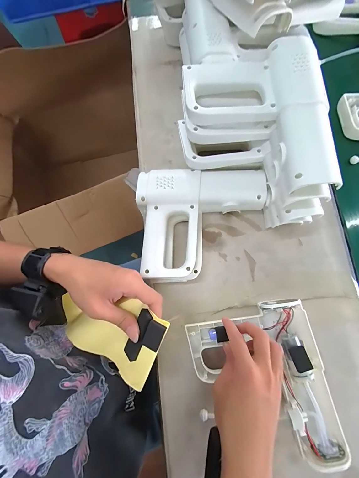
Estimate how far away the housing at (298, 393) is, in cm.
32.2
